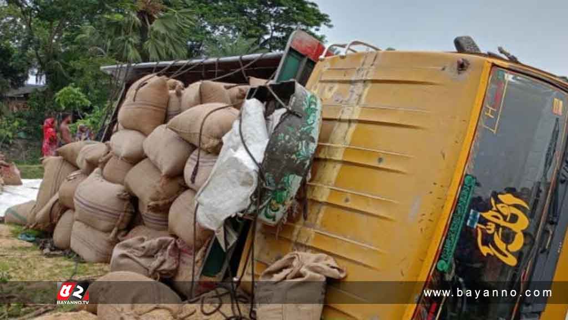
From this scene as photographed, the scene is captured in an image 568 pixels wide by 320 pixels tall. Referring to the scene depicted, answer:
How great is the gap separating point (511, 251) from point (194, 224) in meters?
1.47

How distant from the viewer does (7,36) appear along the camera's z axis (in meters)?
17.6

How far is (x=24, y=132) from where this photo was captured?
53.5ft

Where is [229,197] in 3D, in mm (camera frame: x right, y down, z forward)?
(-231, 160, 2139)

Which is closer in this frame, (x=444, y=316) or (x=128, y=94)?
(x=444, y=316)

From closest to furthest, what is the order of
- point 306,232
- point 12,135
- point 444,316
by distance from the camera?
point 444,316 < point 306,232 < point 12,135

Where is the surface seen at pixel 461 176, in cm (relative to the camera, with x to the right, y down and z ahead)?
(67, 6, 190)

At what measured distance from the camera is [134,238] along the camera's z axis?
124 inches

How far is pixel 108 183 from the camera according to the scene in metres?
3.82

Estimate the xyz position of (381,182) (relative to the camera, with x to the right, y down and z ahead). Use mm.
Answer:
(405, 93, 2078)

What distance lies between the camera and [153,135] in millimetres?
3506

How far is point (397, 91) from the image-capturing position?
2.22m

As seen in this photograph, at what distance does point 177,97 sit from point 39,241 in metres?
1.75

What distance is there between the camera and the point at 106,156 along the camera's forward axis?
4.09 metres

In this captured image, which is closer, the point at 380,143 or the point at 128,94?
the point at 380,143

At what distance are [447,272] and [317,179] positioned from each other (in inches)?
28.6

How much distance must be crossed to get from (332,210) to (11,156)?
15.0 meters

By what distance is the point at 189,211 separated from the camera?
291 centimetres

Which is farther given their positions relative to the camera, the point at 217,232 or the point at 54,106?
the point at 54,106

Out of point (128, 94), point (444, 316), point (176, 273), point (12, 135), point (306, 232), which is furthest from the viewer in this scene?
point (12, 135)

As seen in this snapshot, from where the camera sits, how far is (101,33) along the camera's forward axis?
1541cm

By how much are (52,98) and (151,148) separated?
15.2 meters

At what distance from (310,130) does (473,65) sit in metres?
0.73
